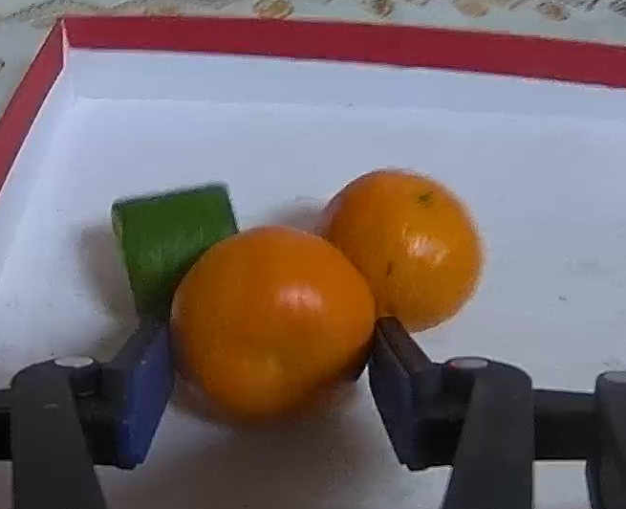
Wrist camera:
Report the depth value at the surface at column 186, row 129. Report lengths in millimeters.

About 251 millimeters

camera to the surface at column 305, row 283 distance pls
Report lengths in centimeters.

About 14.2 centimeters

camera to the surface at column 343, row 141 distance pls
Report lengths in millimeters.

About 253 millimeters

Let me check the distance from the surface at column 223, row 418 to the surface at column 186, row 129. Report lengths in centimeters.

About 11.8 centimeters

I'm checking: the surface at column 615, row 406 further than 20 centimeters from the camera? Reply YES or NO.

NO

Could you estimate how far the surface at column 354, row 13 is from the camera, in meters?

About 0.328 meters

